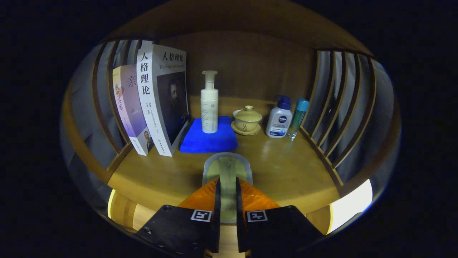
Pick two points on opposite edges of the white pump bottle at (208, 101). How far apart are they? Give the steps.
Actual span ~ 4.1 cm
Edge pixels: (200, 101), (218, 101)
Apparent span = 218 - 200 = 18 px
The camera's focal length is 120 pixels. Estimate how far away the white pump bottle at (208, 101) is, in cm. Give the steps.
Depth = focal length * actual span / apparent span = 120 * 4.1 / 18 = 27.3 cm
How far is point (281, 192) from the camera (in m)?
0.179
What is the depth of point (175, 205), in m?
0.142
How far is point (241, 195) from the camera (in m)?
0.103
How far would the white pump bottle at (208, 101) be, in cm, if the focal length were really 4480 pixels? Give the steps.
Depth = focal length * actual span / apparent span = 4480 * 4.1 / 18 = 1020.4 cm
